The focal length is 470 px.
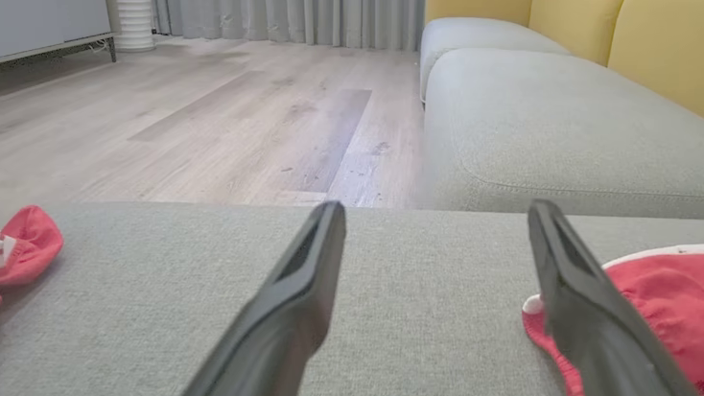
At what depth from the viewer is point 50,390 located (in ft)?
0.838

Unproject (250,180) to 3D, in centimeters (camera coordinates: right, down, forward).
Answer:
(-28.1, -5.1, 139.8)

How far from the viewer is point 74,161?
59.81 inches

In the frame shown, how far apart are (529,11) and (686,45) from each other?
5.512ft

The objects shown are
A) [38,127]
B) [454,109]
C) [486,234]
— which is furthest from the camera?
[38,127]

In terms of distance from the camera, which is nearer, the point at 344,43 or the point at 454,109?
the point at 454,109

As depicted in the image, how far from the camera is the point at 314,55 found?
3214mm

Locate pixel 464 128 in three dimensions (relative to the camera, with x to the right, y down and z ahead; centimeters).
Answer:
(18.8, -11.8, 76.5)

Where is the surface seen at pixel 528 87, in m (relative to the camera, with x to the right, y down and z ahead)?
(0.367, -0.232, 0.930)

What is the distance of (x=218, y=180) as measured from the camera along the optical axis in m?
1.397

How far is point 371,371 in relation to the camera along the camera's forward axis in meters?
0.249

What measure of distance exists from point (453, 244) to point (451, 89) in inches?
29.12

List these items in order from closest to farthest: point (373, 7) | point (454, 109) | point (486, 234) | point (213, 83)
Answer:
point (486, 234), point (454, 109), point (213, 83), point (373, 7)

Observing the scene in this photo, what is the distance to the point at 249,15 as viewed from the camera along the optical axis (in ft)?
12.058

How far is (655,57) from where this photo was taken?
1138 millimetres

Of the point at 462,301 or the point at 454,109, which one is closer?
the point at 462,301

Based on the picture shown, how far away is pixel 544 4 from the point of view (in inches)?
87.32

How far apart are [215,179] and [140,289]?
111.4cm

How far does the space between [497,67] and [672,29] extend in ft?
1.537

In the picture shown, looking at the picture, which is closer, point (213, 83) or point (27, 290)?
point (27, 290)

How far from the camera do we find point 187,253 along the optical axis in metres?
0.367

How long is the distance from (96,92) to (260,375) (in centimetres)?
246.4

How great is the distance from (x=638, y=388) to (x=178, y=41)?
154.00 inches
